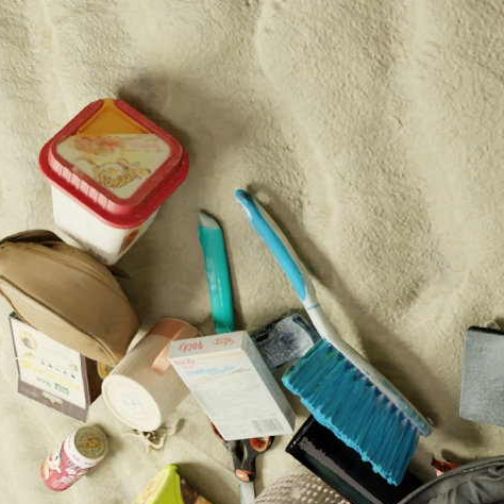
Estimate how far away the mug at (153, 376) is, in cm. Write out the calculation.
Edge pixels: (194, 326), (119, 420)
Actual size across the line of sight ~ 13.1 cm
Size in the image = sqrt((194 - 119)**2 + (420 - 326)**2) = 120 px
Focal length ~ 980 px
Distance from the camera = focal length * actual size / size in the image = 980 * 13.1 / 120 = 107.0 cm
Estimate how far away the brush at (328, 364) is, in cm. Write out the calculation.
Edge pixels: (234, 191), (421, 437)
Actual size across the line of sight ~ 29.9 cm
Size in the image = sqrt((421 - 234)**2 + (437 - 191)**2) = 309 px
Distance from the camera = focal length * actual size / size in the image = 980 * 29.9 / 309 = 94.8 cm
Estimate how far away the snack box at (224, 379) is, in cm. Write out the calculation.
Edge pixels: (172, 342), (293, 431)
Actual size across the line of sight ~ 15.9 cm
Size in the image = sqrt((293 - 172)**2 + (431 - 342)**2) = 150 px
Distance from the camera = focal length * actual size / size in the image = 980 * 15.9 / 150 = 103.9 cm
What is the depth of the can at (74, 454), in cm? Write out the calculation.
Edge pixels: (43, 483), (105, 432)
Actual size across the line of sight ~ 11.0 cm
Size in the image = sqrt((105 - 43)**2 + (483 - 432)**2) = 80 px
Distance from the camera = focal length * actual size / size in the image = 980 * 11.0 / 80 = 134.8 cm
